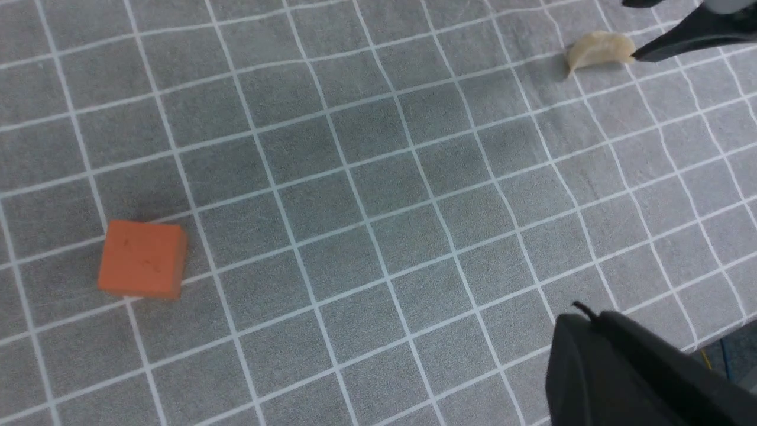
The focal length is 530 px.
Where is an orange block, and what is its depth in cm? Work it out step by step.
Position in the image: (145, 246)
Endpoints: (139, 296), (146, 223)
Size in the image = √((146 − 139)² + (296 − 223)²) = 73 px
Actual size ≈ 3.7 cm
Depth = focal length × actual size / size in the image = 530 × 3.7 / 73 = 26.9 cm
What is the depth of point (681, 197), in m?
0.401
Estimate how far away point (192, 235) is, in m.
0.312
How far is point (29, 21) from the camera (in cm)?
32.0
